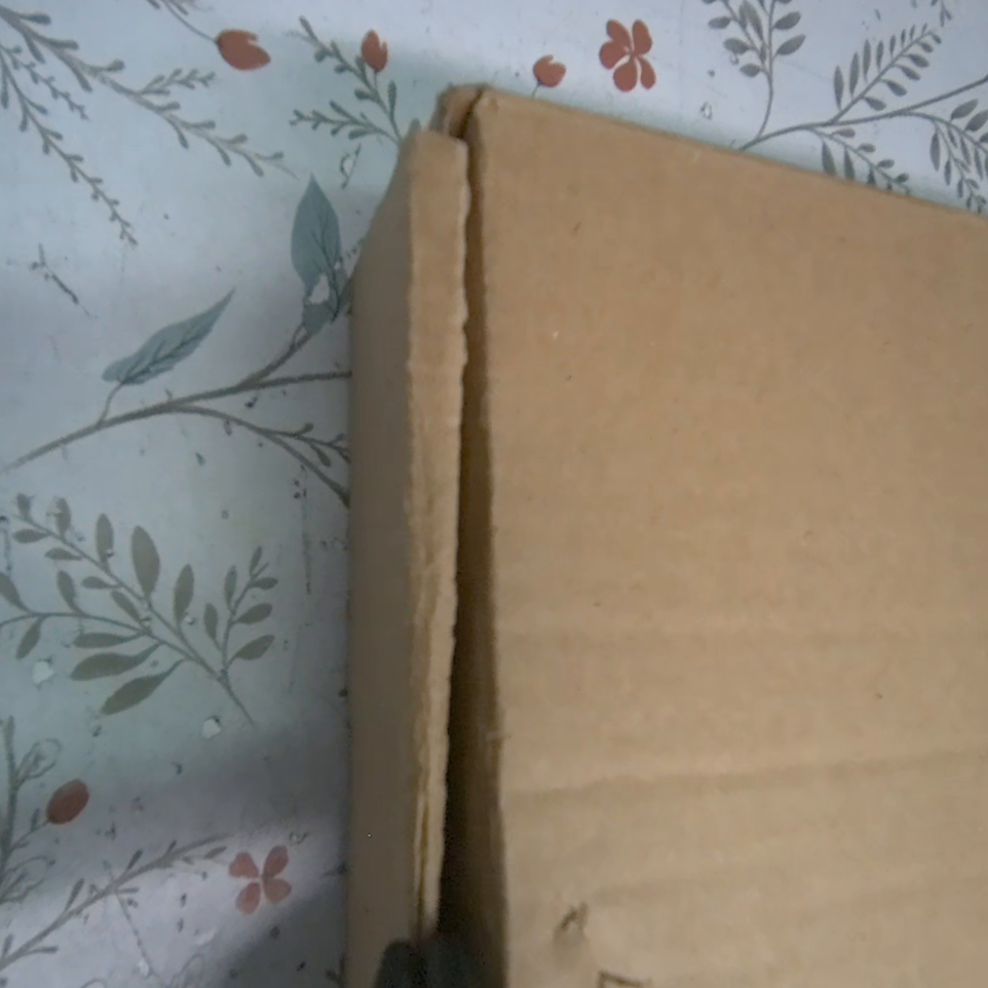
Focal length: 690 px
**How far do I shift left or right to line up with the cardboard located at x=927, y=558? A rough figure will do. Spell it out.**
right nine centimetres

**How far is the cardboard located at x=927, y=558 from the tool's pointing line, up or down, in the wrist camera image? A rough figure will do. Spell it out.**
up four centimetres

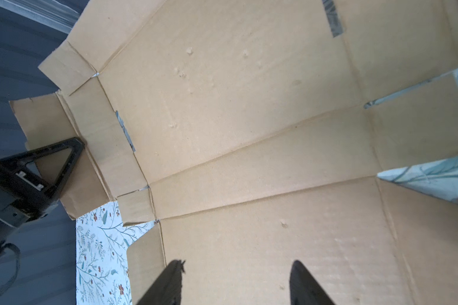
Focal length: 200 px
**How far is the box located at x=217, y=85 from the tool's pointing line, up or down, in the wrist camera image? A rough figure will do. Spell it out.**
up six centimetres

